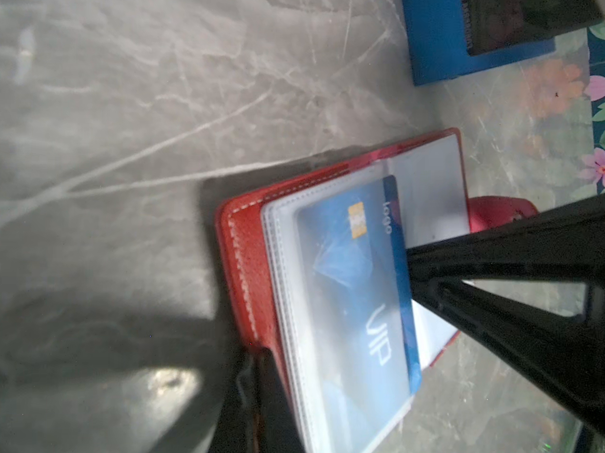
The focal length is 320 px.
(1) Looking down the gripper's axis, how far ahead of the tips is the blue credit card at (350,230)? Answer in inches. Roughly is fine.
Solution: 1 inch
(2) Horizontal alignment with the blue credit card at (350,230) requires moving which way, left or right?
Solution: right
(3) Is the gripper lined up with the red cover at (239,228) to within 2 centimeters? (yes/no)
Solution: no
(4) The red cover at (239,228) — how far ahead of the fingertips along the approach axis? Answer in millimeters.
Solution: 8 millimeters
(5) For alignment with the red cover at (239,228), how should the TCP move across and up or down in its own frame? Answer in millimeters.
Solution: left 6 millimeters, up 40 millimeters
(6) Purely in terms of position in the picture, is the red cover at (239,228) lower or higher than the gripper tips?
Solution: higher
